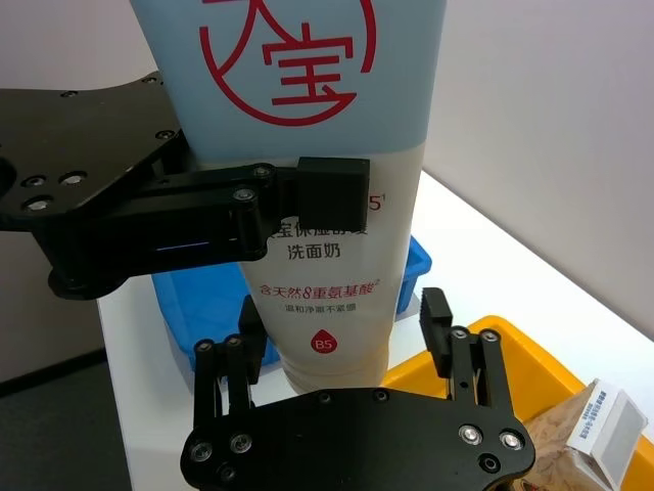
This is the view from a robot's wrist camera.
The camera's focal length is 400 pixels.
In the real scene, the point at (581, 394) and the point at (607, 305) are separated by 25.9 centimetres, point to point.
Seen from the camera, the point at (581, 394) lies at a depth of 25.9 centimetres.
Measured from the camera, the point at (160, 432) is 32.3 centimetres away.
The 3D distance between the point at (545, 250) and the point at (221, 473) comes to 51.2 centimetres.
The point at (241, 377) is at a depth of 13.9 centimetres.
From the lens, the point at (221, 473) is about 10.0 centimetres away.
From where the picture was taken, the point at (607, 305) is about 46.1 centimetres away.
Between the point at (545, 250) and the point at (391, 21), the object deeper in the scene is the point at (545, 250).
